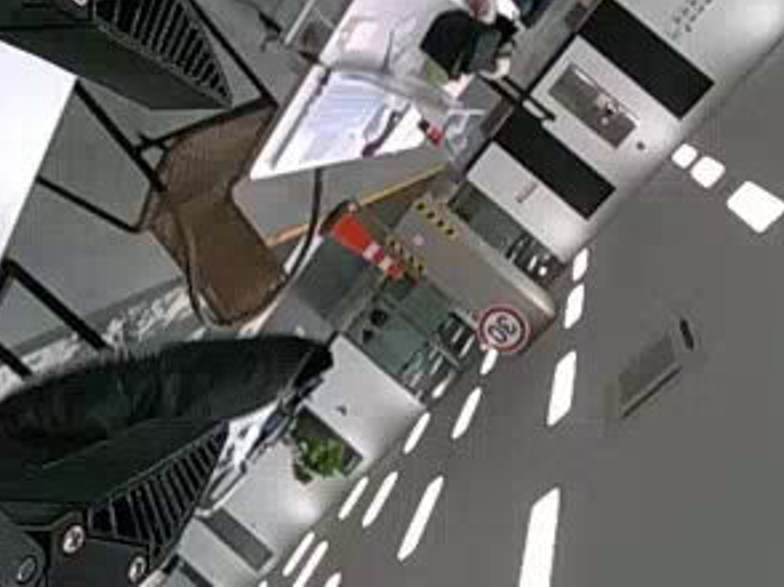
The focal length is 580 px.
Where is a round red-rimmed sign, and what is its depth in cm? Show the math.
Position in the image: (502, 326)
Opposite edges: (480, 317), (526, 339)
Apparent size = sqrt((526 - 480)**2 + (339 - 317)**2) = 51 px
Physical size ~ 46.0 cm
Distance from the camera = focal length * physical size / apparent size = 580 * 46.0 / 51 = 523.1 cm
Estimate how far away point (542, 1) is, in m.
5.008
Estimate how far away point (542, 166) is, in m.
8.688
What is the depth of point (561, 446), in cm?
454.6
